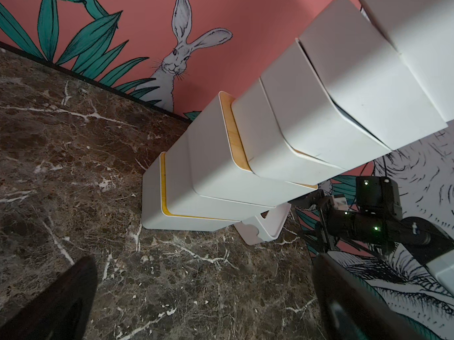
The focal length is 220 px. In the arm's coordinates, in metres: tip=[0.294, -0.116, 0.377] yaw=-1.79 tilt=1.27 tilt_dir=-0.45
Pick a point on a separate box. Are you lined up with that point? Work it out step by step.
Separate box: pixel (369, 83)
Where the gripper would land if it went straight down: (48, 325)
Gap right in the picture ≈ 0.143 m
Gap up in the picture ≈ 0.157 m
Picture right, in the arm's axes = (cos(yaw), sin(yaw)) = (cos(-1.79), sin(-1.79)) = (-0.217, -0.976)
Picture up, in the arm's axes = (-sin(yaw), cos(yaw)) = (0.976, -0.217)
Move = gap right * picture right + gap up * picture up = 0.143 * (-0.217, -0.976) + 0.157 * (0.976, -0.217) = (0.122, -0.174) m
New position = tip + move = (0.294, -0.116) + (0.122, -0.174) = (0.416, -0.290) m
Distance to move = sqrt(0.122^2 + (-0.174)^2) = 0.213 m
Lined up (within 0.02 m)? 0.213 >= 0.02, so no
